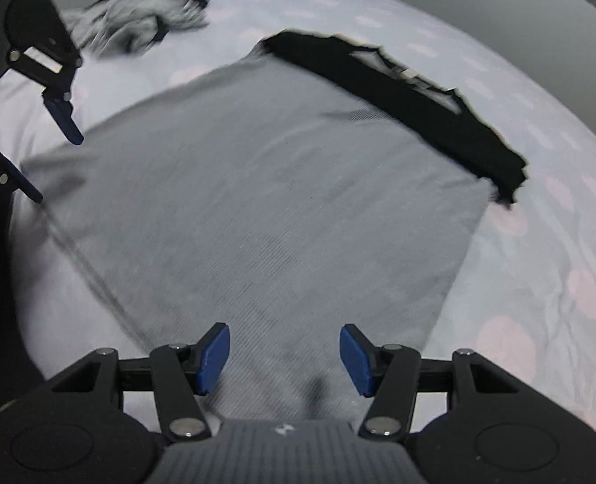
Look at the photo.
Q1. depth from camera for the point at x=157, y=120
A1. 27.3 centimeters

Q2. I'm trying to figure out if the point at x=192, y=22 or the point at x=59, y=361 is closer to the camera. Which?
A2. the point at x=59, y=361

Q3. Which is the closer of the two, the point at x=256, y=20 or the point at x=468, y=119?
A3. the point at x=468, y=119

